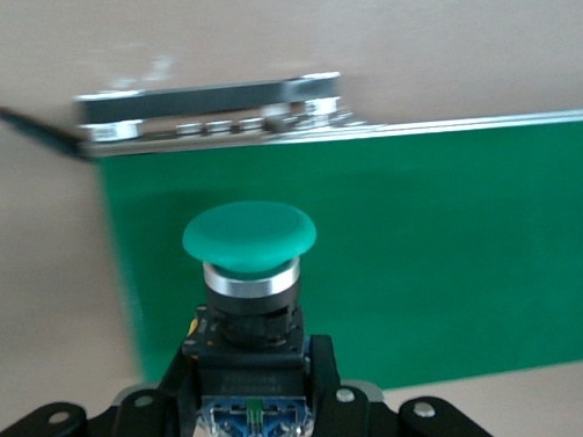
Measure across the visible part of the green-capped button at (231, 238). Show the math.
True size ≈ 3.9 cm
Opposite edges: (183, 238), (314, 238)
Size in pixels = 314 - 183 = 131 px
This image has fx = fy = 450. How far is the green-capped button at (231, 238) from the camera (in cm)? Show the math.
Distance = focal length · true size / size in pixels = 450 · 3.9 / 131 = 13.4 cm
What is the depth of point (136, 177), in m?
0.203
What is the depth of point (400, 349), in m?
0.245
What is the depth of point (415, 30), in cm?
26.6
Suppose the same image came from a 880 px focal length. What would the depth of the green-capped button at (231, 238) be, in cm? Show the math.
Distance = focal length · true size / size in pixels = 880 · 3.9 / 131 = 26.2 cm
